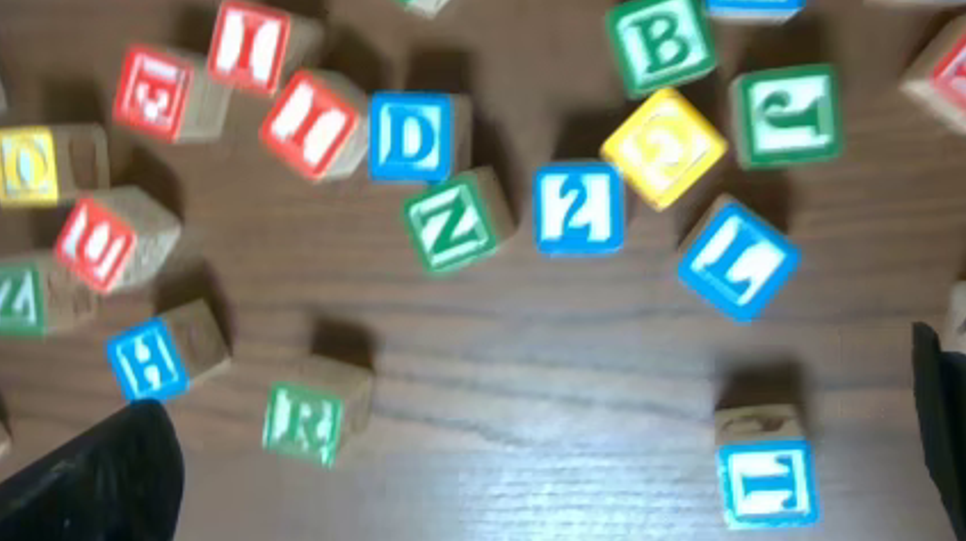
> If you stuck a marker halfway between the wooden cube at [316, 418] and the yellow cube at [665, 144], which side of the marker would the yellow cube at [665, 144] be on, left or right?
Right.
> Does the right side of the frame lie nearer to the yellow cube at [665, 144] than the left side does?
Yes.
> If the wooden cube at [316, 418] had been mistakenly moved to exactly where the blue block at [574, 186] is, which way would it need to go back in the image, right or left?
Left.
